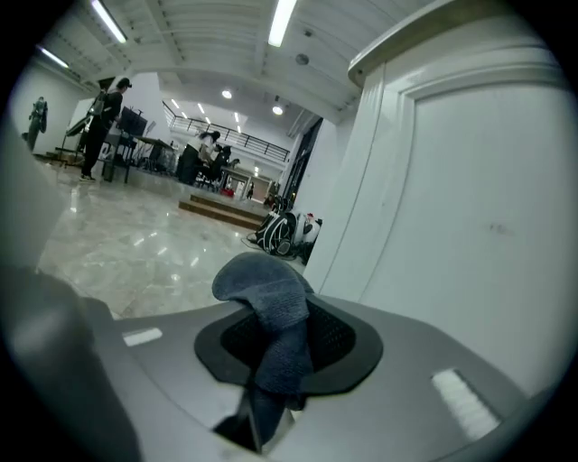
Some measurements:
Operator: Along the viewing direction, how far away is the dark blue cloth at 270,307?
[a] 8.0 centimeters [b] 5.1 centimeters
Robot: [a]
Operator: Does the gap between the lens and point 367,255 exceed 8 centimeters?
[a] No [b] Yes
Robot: [b]
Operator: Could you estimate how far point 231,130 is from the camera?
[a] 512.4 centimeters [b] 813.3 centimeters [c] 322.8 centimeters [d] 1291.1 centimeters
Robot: [a]
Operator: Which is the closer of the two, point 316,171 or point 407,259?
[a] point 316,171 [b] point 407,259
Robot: [b]
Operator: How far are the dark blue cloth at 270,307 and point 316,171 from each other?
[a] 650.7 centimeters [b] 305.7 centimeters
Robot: [b]
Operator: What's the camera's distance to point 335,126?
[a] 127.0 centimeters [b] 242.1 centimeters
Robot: [b]
